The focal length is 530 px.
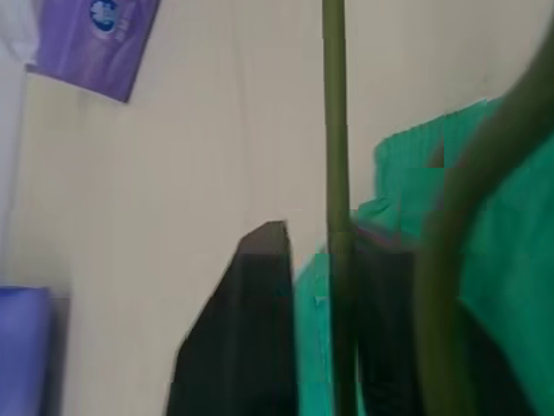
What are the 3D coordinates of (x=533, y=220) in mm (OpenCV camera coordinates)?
(65, 3, 135)

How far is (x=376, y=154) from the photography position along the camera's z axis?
192mm

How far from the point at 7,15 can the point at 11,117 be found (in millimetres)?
238

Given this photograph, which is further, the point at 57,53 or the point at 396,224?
the point at 57,53

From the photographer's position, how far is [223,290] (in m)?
0.077

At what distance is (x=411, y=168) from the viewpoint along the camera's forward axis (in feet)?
0.558

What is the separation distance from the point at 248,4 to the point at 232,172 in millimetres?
99

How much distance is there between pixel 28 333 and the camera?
0.361m

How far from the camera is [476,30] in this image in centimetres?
17.9

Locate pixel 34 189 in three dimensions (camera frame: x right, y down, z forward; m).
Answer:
(-0.240, -0.018, 0.517)

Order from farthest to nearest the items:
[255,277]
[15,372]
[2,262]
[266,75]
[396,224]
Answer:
[2,262]
[15,372]
[266,75]
[396,224]
[255,277]

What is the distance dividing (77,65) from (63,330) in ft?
0.638

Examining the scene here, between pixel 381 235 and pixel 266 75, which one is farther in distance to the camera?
pixel 266 75

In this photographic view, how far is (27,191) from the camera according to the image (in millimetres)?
531

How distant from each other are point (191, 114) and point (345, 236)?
0.249 meters

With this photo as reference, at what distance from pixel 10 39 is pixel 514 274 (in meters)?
0.378

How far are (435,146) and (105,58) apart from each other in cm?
28.6

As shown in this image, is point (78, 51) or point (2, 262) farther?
point (2, 262)

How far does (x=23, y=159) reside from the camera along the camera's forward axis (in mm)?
564

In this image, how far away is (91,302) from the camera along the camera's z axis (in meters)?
0.369

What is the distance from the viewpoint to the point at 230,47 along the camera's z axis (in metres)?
0.301

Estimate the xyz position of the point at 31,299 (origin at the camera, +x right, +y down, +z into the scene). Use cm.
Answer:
(-17.2, 6.5, 37.0)

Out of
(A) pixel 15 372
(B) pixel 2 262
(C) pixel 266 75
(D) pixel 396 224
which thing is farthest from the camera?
(B) pixel 2 262
